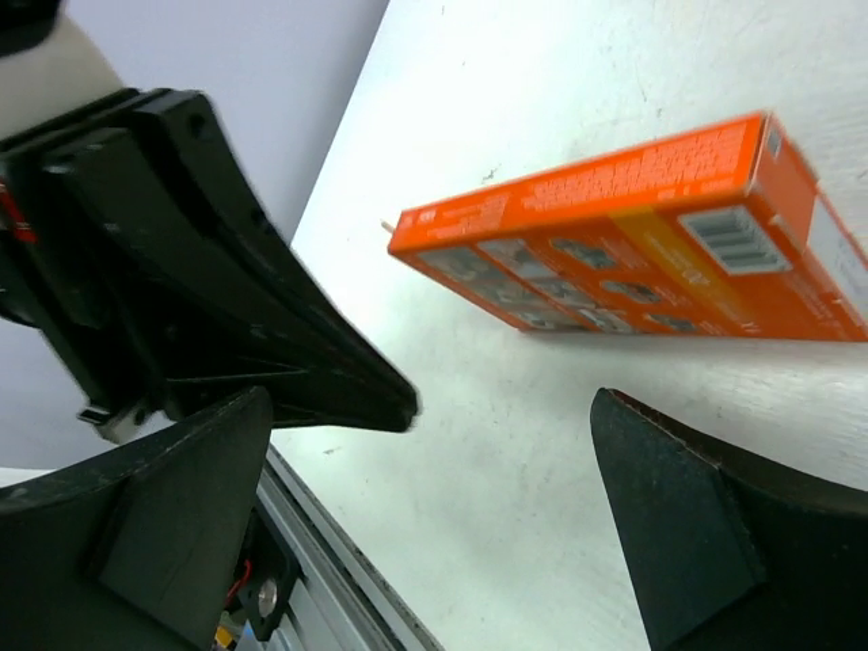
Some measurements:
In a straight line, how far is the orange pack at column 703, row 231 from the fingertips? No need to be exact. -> around 92 mm
